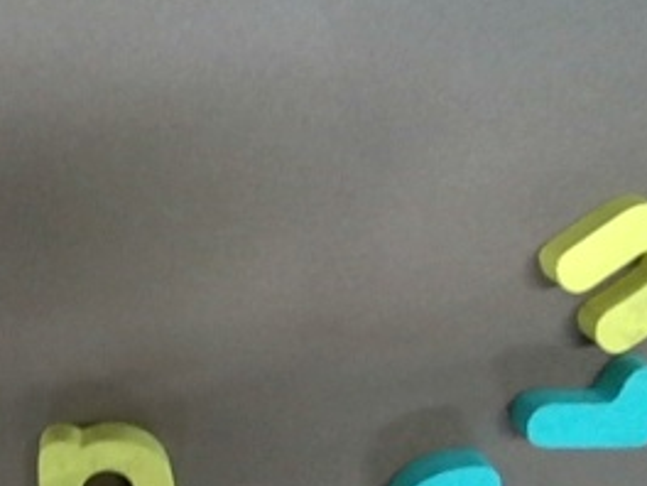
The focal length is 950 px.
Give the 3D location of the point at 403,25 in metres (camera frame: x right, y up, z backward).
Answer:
(0.013, 0.037, -0.165)

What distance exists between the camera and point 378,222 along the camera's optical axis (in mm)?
173

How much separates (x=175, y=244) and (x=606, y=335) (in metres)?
0.08

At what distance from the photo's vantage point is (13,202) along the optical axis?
0.518 feet

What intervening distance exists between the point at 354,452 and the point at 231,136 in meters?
0.07

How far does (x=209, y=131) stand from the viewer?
0.16 m

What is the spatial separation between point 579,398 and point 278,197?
68 mm

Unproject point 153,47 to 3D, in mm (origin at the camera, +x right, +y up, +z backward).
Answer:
(-28, 33, -156)

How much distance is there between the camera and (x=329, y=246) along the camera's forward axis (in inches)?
6.78

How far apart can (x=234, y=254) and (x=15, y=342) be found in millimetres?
42

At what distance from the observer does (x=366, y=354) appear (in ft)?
0.59

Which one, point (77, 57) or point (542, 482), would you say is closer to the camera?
point (77, 57)

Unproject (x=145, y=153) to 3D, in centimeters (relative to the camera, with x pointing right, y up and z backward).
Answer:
(-3.1, 1.5, -16.1)

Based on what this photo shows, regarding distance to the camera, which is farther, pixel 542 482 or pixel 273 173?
pixel 542 482

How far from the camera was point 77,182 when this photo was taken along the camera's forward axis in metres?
0.16

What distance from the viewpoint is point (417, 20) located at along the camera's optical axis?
6.50 inches

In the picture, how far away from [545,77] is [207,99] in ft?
0.19

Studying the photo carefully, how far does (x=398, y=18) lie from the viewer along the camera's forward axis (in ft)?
0.54

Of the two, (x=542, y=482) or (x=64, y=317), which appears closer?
(x=64, y=317)

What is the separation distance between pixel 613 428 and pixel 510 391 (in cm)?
1.9

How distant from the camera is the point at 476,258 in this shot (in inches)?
7.04
